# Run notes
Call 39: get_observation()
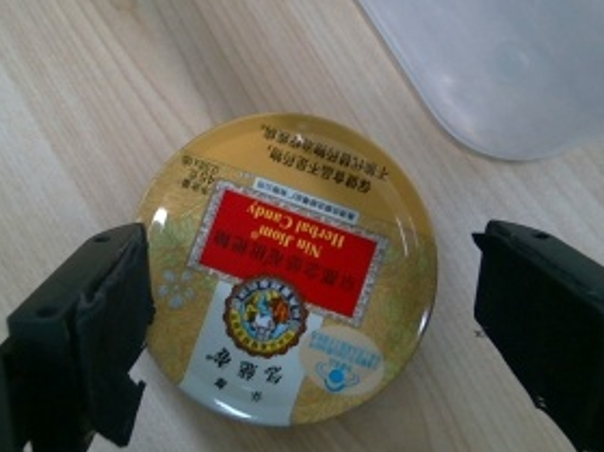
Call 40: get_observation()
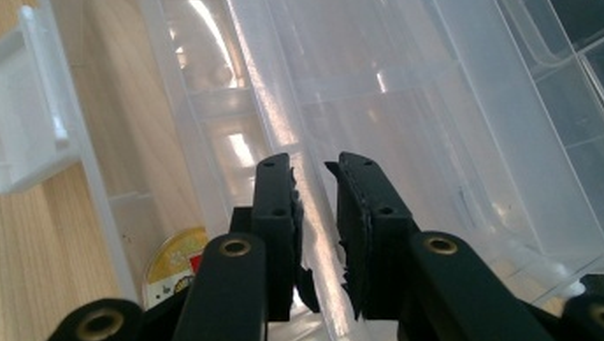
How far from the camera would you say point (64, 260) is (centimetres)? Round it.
21
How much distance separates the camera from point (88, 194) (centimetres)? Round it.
23
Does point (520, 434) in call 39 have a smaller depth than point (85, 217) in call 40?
yep
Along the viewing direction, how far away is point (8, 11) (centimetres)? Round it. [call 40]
24
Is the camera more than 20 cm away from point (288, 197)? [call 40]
nope
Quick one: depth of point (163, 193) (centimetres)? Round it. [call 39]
10
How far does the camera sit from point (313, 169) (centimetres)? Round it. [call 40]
12
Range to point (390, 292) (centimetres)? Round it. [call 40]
8
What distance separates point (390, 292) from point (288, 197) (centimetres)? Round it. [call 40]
3
